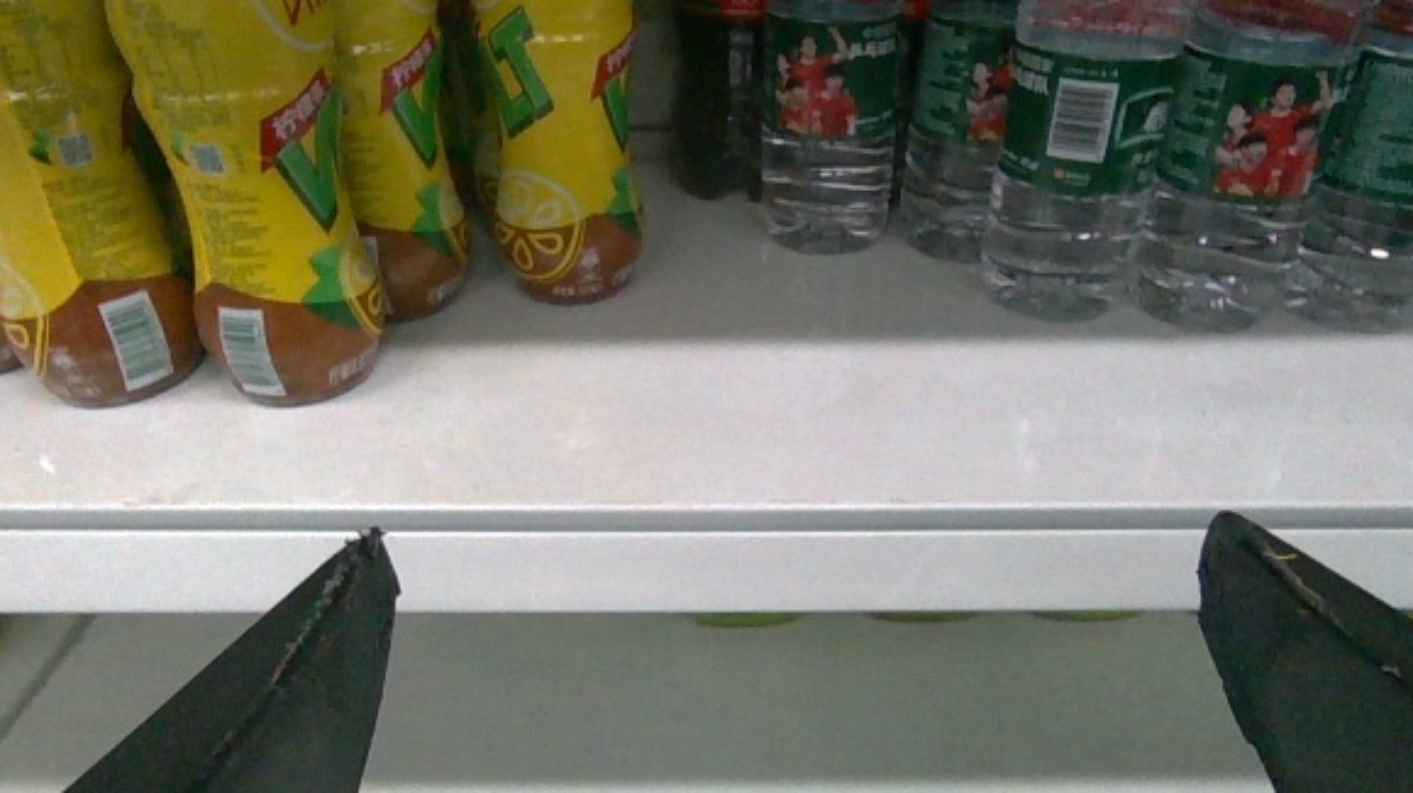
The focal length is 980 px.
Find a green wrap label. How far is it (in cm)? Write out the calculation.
Pixel: (1084, 115)
Edge pixels: (1008, 116), (1163, 131)
Size in pixels = √((1163 − 1008)² + (131 − 116)²) = 156 px
Real size ≈ 6.0 cm
Distance = focal length × real size / size in pixels = 980 × 6.0 / 156 = 37.7 cm
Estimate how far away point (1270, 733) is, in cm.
9.0
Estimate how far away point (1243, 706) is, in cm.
9.4
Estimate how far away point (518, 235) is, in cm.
42.4
